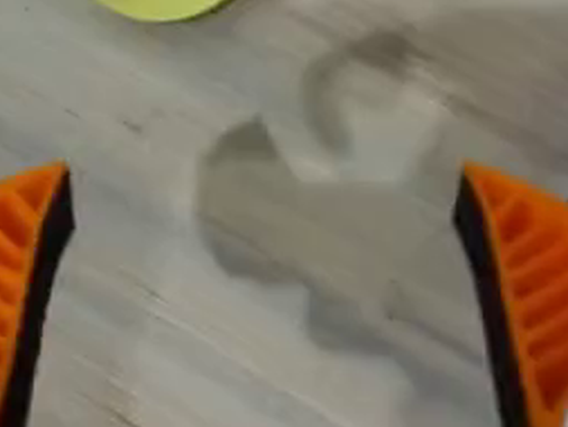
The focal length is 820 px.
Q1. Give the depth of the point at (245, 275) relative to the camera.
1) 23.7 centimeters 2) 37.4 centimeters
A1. 2

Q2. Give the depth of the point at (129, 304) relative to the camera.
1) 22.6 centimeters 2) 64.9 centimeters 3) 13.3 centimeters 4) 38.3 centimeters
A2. 4

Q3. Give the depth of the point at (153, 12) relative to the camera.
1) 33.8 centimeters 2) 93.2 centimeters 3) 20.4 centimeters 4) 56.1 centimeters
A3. 1

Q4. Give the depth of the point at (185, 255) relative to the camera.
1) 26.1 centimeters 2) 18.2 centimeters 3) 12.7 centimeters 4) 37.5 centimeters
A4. 4

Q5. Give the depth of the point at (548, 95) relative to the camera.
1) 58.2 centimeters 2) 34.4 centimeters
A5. 2

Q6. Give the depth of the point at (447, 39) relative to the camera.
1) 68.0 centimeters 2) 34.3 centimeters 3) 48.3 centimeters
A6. 2

